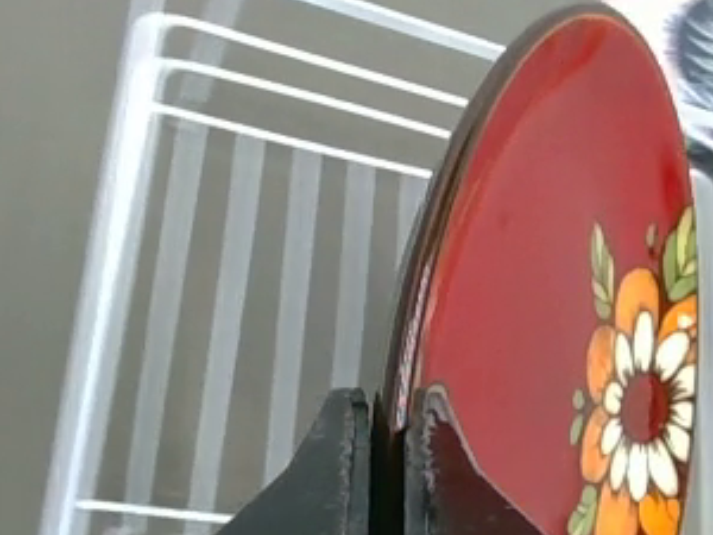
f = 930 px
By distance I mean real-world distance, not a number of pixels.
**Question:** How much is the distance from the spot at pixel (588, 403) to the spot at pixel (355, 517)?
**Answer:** Roughly 13.3cm

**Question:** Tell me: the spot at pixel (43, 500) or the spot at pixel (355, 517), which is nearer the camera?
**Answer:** The spot at pixel (355, 517)

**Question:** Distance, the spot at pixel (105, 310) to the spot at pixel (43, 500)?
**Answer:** Roughly 9.1cm

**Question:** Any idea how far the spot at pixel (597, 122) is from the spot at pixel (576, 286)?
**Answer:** Roughly 3.6cm

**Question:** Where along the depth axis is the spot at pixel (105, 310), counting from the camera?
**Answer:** Roughly 44.2cm

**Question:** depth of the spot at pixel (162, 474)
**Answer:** Roughly 42.6cm

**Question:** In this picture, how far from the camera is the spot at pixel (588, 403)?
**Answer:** Roughly 21.6cm

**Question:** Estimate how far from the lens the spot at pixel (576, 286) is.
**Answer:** Roughly 20.6cm

